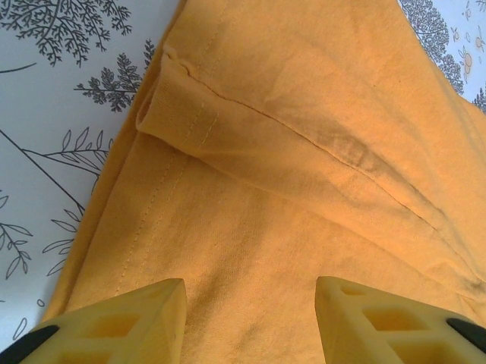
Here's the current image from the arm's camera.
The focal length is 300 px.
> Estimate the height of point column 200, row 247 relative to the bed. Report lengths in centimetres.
0.0 cm
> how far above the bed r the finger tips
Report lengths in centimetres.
4.1 cm
